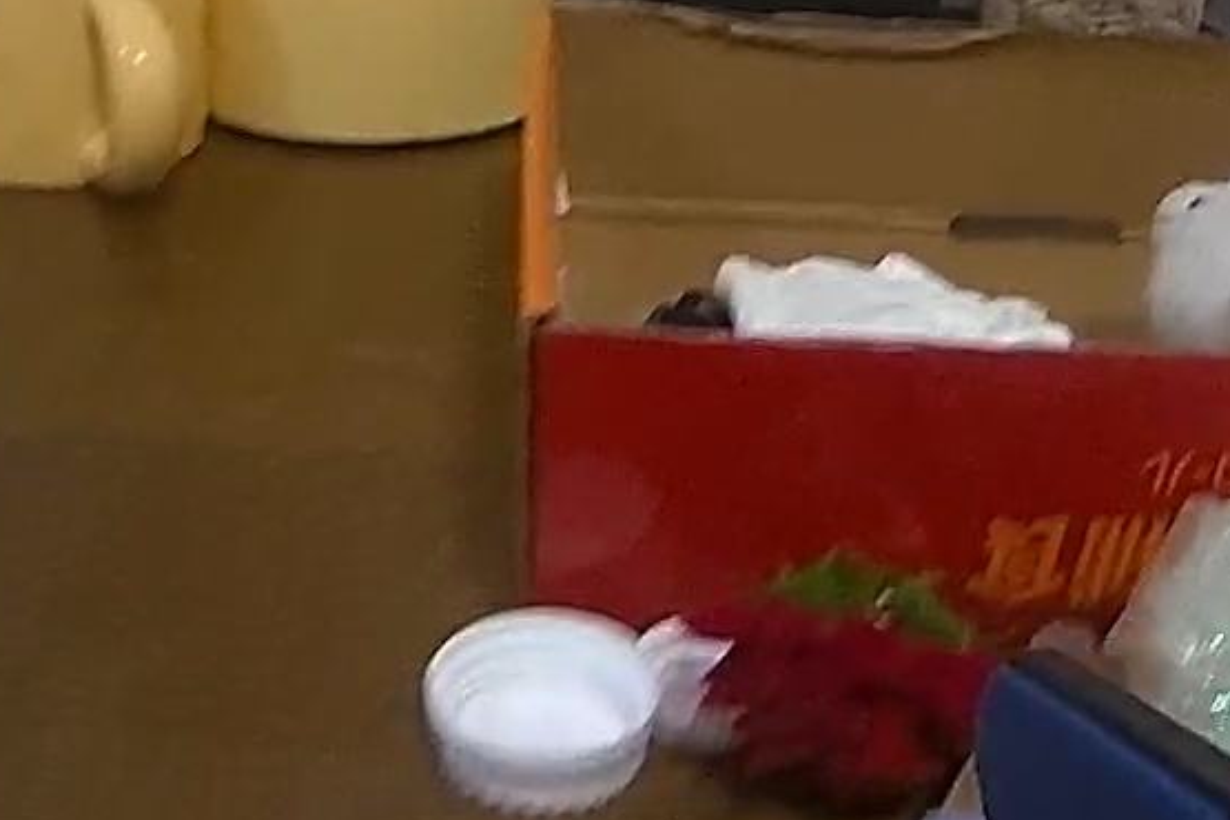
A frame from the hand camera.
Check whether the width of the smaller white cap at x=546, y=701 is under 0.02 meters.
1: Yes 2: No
2
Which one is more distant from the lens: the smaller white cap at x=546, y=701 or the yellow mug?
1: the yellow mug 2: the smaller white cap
1
